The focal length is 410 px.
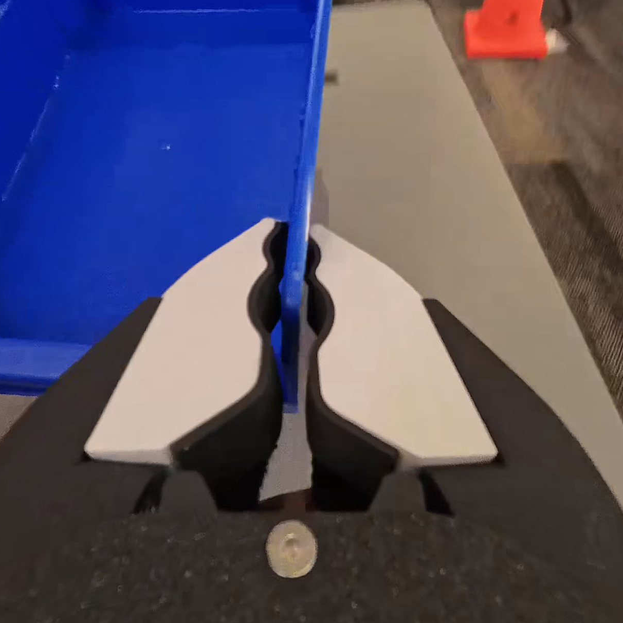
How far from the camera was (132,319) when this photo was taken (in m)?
0.087

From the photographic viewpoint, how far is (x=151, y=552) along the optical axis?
5.2cm

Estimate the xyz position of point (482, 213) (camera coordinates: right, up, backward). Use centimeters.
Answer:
(13.8, 8.3, -33.6)

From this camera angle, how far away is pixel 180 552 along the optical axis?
5.2 centimetres

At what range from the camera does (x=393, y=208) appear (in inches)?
13.54

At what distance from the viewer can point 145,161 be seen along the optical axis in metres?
0.238

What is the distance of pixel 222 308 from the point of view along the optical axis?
0.090 metres

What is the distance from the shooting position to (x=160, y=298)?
0.092 metres

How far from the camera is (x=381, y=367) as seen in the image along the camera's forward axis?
80 mm

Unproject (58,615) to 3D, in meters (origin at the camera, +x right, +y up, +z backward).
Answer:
(-0.027, -0.031, -0.047)

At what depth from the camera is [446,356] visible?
0.083 m

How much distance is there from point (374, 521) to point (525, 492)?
2.4cm

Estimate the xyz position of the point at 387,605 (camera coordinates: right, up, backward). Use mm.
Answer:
(8, -31, -50)
